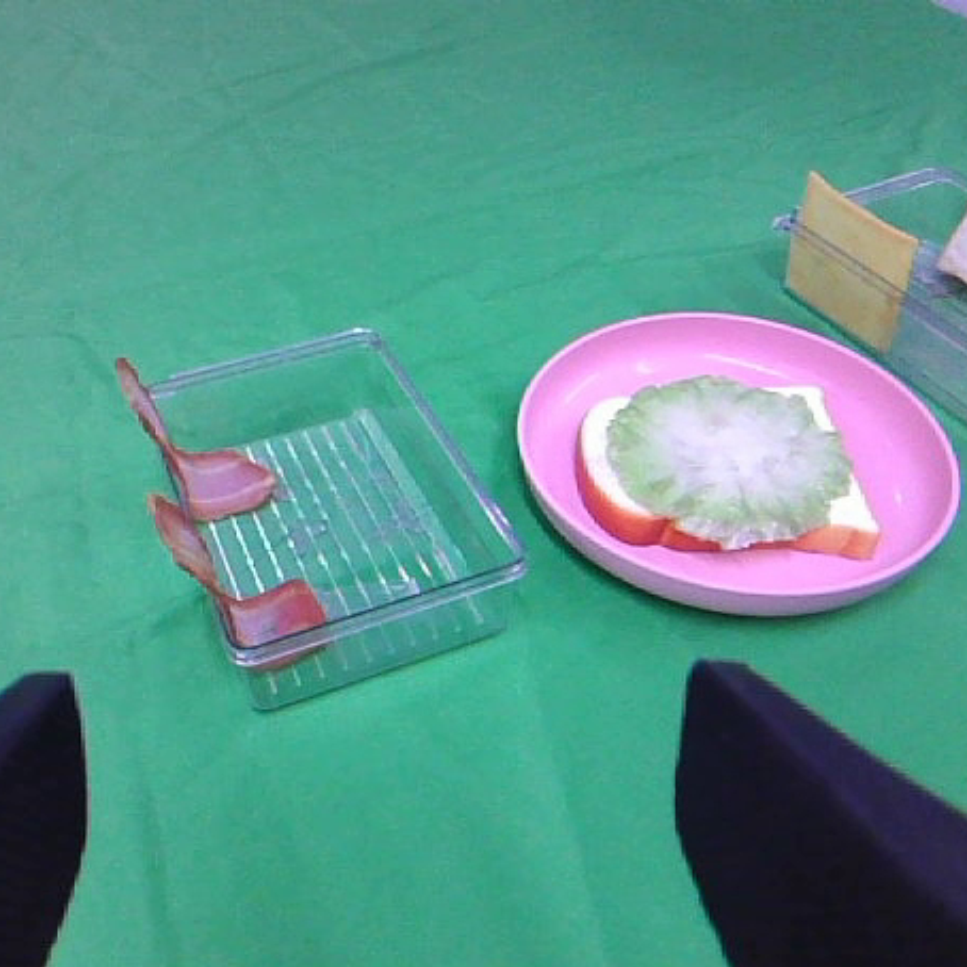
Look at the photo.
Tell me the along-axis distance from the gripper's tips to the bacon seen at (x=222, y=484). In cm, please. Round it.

41 cm

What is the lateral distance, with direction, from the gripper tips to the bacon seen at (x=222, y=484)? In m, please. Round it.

Left: 0.07 m

